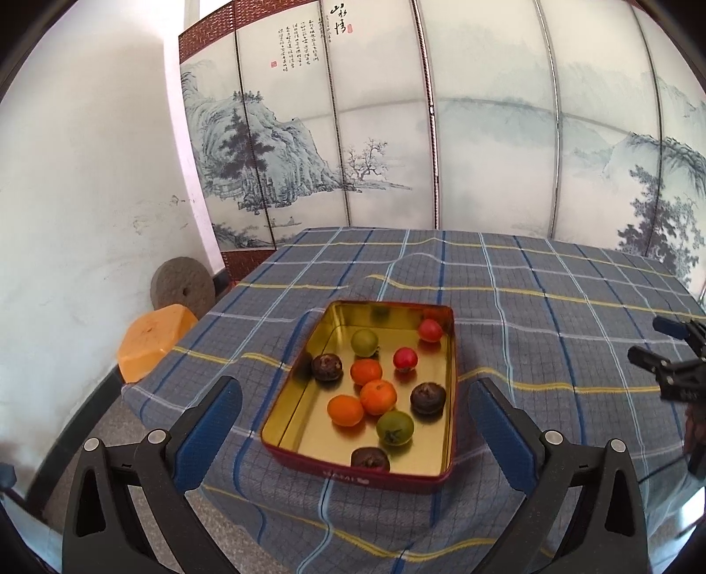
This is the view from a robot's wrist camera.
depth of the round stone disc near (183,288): 144.1 cm
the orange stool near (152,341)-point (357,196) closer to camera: The orange stool near (152,341)
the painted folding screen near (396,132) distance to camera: 92.2 cm
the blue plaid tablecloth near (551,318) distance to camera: 36.5 cm
